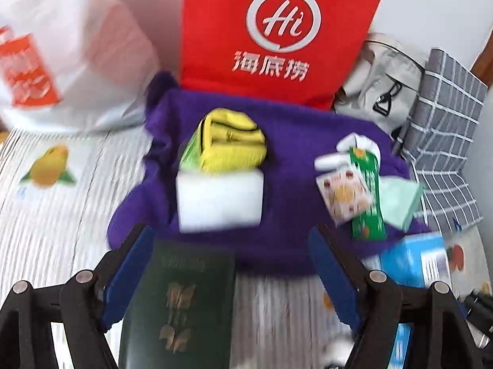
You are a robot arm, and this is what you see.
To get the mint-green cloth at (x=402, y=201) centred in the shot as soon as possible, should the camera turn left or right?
Right.

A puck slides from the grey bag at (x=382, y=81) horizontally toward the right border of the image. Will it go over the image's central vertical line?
No.

